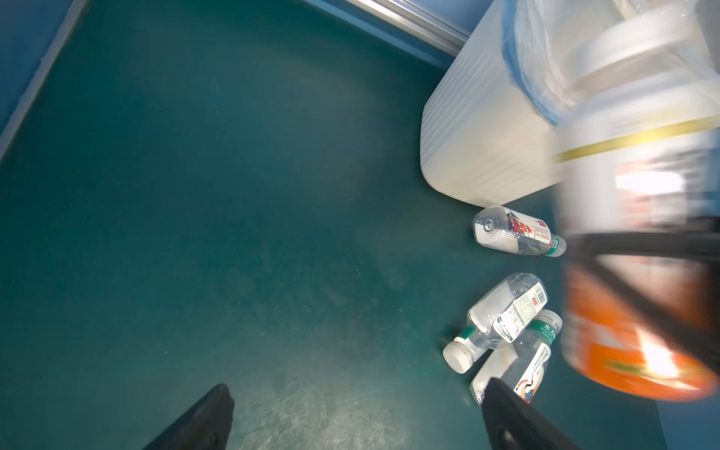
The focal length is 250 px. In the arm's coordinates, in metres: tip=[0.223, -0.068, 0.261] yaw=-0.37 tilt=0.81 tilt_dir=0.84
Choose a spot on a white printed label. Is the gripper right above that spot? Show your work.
White printed label: pixel (511, 322)
Where the gripper would land: (283, 342)
Gap right in the picture: about 0.336 m
Gap up in the picture: about 0.019 m
Picture right, in the arm's axes = (cos(yaw), sin(yaw)) = (cos(-0.37), sin(-0.37)) = (0.932, -0.362)
Picture up, in the arm's axes = (-sin(yaw), cos(yaw)) = (0.362, 0.932)
Move = gap right * picture right + gap up * picture up = 0.336 * (0.932, -0.362) + 0.019 * (0.362, 0.932) = (0.320, -0.104) m
Goal = tip + move = (0.223, -0.068) + (0.320, -0.104) = (0.543, -0.172) m
Distance to move = sqrt(0.320^2 + (-0.104)^2) = 0.336 m
Lined up (within 0.02 m)? 0.336 >= 0.02, so no
